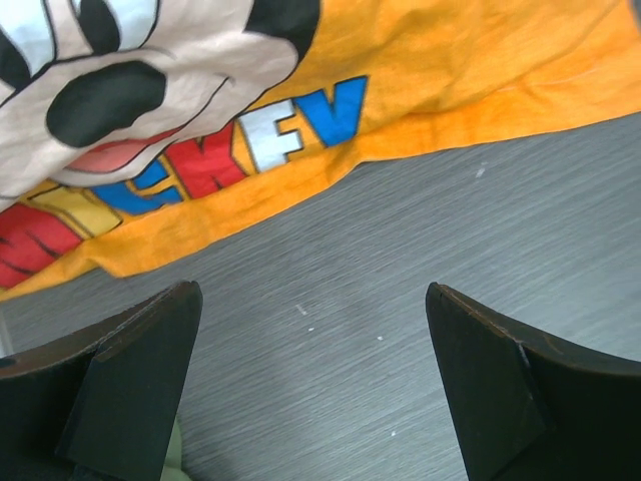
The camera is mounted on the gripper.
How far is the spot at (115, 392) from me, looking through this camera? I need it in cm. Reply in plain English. Around 8.6 cm.
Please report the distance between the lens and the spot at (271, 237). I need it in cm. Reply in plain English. About 33.5 cm.
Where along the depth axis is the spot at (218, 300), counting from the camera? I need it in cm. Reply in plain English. About 33.0 cm from the camera.
